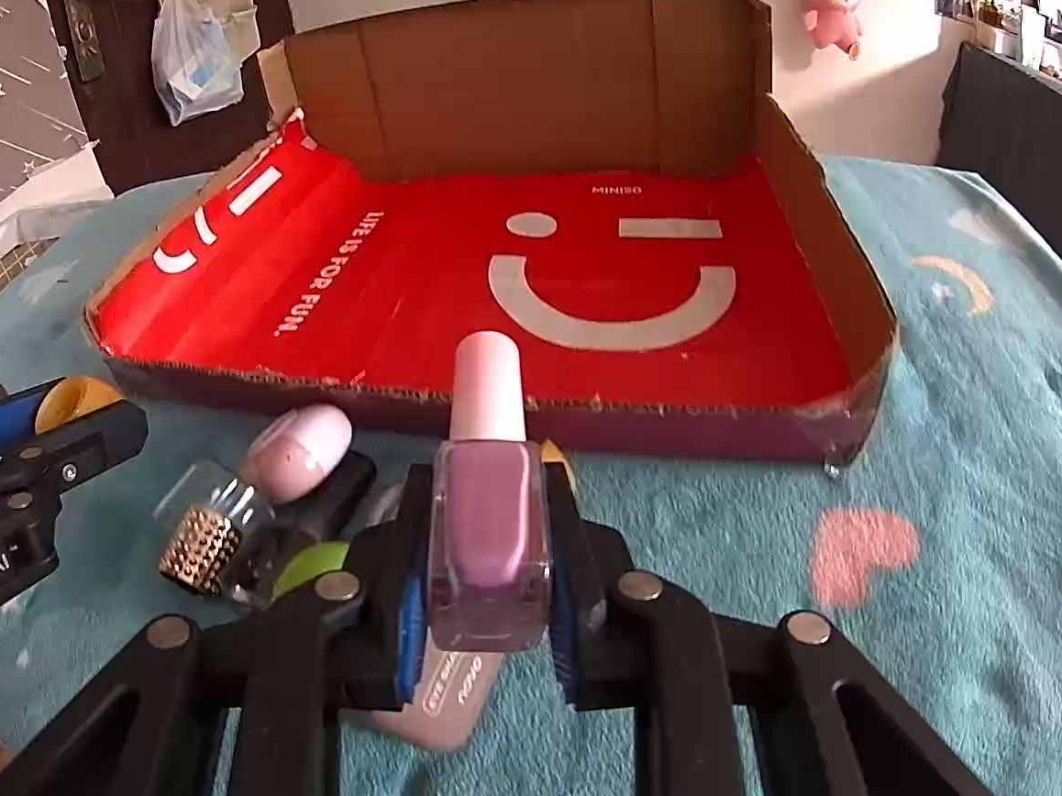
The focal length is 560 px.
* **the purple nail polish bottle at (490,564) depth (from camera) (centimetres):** 9
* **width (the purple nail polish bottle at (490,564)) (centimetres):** 2
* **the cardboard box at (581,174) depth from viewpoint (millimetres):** 404
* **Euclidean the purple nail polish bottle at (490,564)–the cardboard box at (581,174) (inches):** 14
